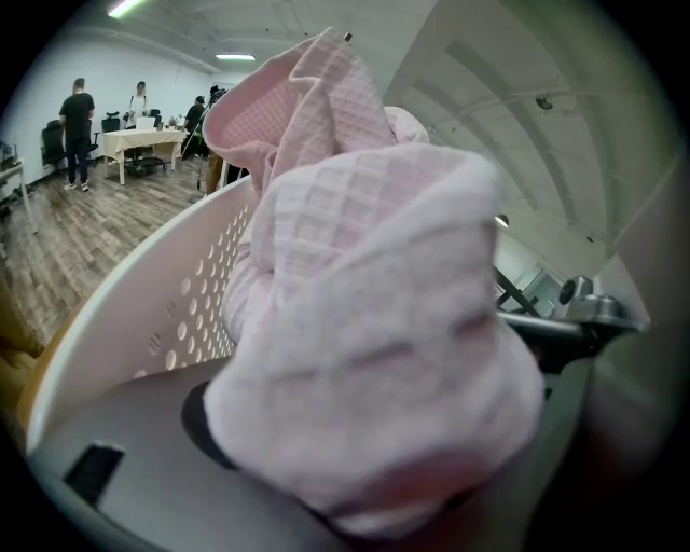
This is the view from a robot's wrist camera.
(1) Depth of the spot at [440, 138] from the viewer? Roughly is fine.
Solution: approx. 3.7 m
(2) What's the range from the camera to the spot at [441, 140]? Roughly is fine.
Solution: approx. 3.7 m
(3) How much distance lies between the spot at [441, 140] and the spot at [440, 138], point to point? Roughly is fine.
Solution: approx. 0.1 m
